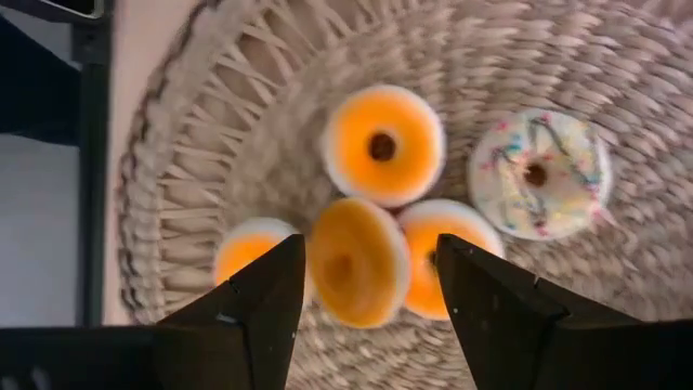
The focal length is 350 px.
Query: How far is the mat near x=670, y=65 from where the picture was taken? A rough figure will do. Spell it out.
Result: Thirteen centimetres.
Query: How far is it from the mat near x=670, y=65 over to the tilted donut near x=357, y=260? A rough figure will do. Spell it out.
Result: Fourteen centimetres.
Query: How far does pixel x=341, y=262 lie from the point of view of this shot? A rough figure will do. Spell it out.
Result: Thirteen centimetres.
